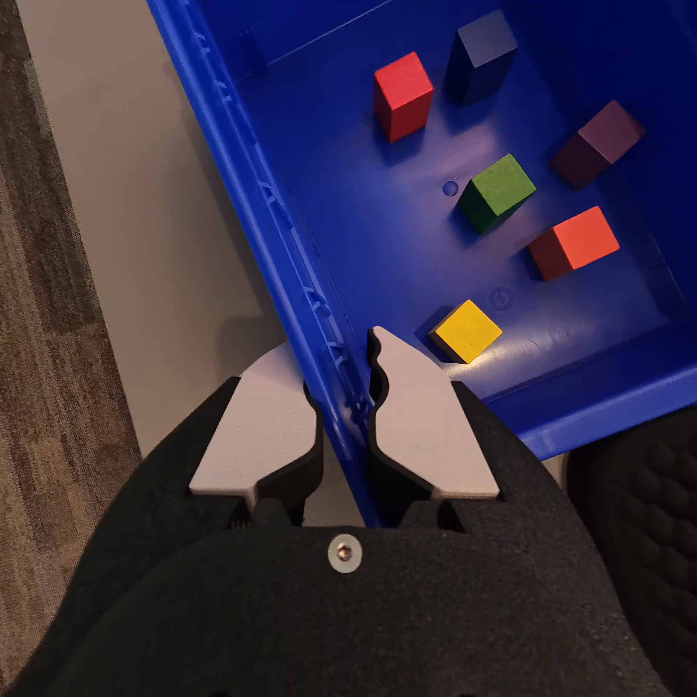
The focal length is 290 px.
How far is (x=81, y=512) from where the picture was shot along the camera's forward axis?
996mm

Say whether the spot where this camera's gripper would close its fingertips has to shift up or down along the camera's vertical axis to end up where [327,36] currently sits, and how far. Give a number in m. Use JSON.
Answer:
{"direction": "up", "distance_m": 0.195}

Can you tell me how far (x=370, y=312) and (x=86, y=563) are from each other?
0.158 m

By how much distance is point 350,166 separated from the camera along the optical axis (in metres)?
0.188

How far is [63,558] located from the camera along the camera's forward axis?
100.0cm

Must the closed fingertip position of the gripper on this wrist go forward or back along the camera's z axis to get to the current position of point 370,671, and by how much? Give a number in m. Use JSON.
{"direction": "back", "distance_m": 0.106}

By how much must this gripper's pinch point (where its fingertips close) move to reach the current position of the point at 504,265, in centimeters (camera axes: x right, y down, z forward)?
(9.6, -4.3, 3.4)

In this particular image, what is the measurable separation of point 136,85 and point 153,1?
6.11 inches

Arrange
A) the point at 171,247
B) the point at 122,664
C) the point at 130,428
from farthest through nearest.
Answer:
the point at 130,428 → the point at 171,247 → the point at 122,664

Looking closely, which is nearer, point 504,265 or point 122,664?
point 122,664

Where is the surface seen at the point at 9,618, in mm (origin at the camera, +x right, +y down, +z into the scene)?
(-1180, 940, 1018)

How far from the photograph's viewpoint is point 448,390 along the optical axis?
0.300 feet

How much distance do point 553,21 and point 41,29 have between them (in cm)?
35.2

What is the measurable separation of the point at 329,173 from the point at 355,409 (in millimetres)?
157

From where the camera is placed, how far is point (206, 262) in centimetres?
19.9

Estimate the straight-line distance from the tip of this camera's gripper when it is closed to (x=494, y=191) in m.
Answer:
0.109

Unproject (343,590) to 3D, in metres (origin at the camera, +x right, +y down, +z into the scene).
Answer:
(-0.001, 0.037, 0.045)

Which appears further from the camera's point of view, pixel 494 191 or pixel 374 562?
pixel 494 191

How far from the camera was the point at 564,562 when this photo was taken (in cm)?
5.2

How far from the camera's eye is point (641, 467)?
0.153m

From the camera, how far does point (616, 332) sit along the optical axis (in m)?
0.171

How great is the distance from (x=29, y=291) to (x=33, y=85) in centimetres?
75.2

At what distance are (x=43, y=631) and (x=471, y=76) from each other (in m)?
1.793

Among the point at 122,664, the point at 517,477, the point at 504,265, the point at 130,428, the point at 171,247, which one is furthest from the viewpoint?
the point at 130,428

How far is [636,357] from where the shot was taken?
0.152m

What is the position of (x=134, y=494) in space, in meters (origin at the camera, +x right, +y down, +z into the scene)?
(-0.045, 0.030, 0.061)

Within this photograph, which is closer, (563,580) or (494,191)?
(563,580)
